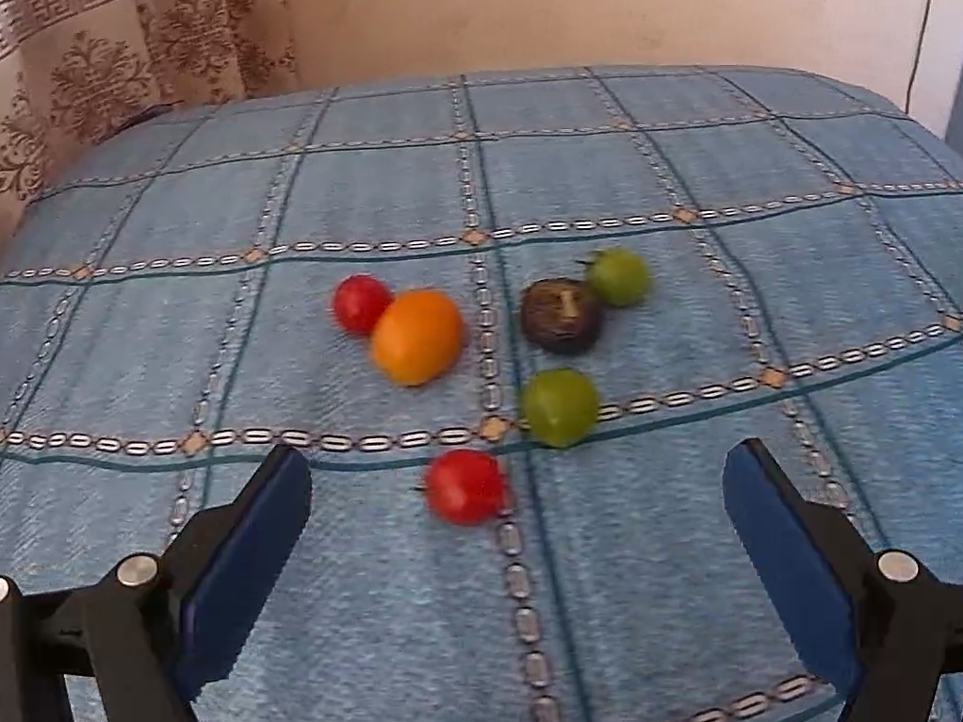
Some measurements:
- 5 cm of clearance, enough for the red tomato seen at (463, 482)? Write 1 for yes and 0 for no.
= 1
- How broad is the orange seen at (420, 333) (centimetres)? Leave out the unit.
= 4.0
